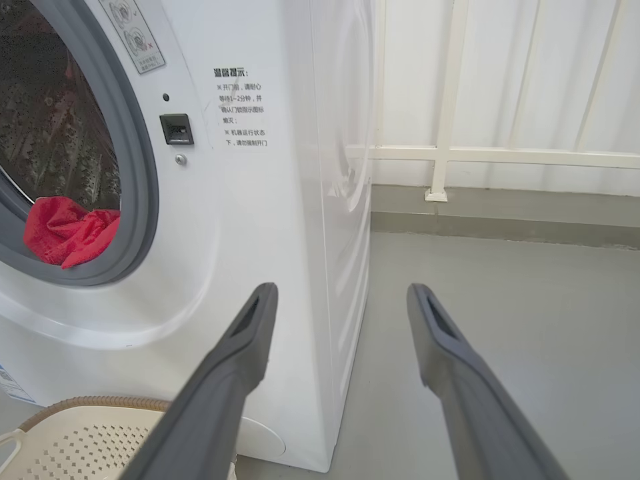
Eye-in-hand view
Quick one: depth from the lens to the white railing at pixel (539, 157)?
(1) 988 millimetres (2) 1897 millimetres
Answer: (1)
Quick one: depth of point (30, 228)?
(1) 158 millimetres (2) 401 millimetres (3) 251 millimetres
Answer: (2)
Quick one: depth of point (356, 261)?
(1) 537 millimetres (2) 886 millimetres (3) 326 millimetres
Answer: (1)
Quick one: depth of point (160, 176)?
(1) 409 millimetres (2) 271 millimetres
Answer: (2)
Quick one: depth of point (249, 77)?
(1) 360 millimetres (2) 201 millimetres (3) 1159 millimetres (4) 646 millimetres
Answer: (2)
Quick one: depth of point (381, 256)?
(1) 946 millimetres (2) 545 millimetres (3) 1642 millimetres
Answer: (1)
